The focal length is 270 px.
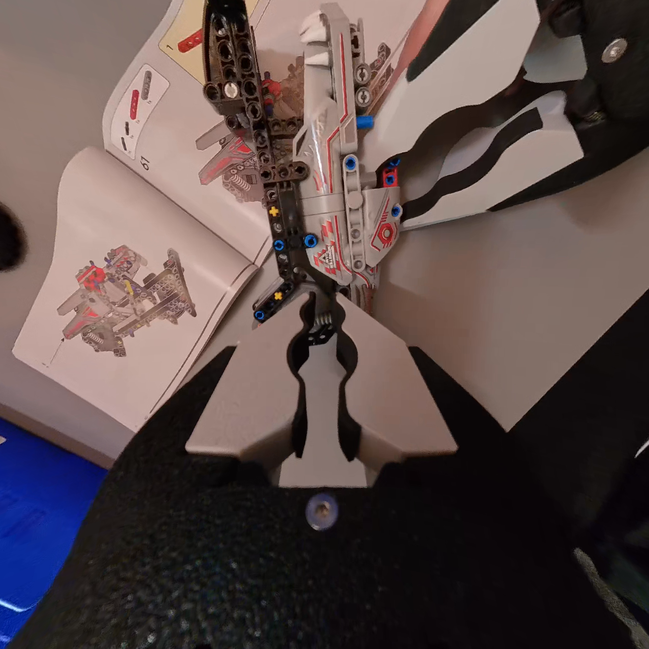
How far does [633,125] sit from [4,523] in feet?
1.397

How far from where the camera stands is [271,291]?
0.540 feet

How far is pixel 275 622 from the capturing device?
0.038 meters

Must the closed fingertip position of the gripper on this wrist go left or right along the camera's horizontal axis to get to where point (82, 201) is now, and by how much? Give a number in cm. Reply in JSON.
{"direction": "left", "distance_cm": 15.6}

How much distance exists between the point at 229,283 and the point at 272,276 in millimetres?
32

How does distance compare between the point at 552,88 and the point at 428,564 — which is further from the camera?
the point at 552,88

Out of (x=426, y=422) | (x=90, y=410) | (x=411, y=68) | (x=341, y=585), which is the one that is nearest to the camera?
(x=341, y=585)

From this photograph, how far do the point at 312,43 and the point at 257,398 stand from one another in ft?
0.481

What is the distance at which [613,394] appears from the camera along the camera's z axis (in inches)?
8.83

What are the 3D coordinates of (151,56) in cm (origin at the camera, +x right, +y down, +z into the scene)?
(-10.6, -16.4, 16.7)

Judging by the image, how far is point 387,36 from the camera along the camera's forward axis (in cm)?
16.0

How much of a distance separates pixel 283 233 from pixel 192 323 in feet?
0.377

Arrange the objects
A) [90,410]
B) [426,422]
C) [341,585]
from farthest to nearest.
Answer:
[90,410]
[426,422]
[341,585]

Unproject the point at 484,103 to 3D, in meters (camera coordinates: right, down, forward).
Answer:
(0.098, -0.136, 0.168)

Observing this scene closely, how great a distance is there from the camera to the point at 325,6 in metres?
0.115

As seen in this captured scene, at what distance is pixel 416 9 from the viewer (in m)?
0.155

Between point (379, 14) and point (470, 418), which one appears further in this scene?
point (379, 14)

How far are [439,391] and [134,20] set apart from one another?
0.264 m

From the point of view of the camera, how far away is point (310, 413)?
238 millimetres

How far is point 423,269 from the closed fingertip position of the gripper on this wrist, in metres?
0.089

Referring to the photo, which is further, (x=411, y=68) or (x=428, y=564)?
(x=411, y=68)

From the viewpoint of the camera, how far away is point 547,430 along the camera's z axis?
0.791 feet

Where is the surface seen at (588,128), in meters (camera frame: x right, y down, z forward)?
(0.107, -0.079, 0.111)

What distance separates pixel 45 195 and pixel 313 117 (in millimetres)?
209

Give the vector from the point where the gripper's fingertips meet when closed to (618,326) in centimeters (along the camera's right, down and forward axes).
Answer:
(21.8, 1.6, 5.0)

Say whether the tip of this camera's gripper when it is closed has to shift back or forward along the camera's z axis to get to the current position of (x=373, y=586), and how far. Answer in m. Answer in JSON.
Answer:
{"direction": "back", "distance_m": 0.111}

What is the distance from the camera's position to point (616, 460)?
25.2cm
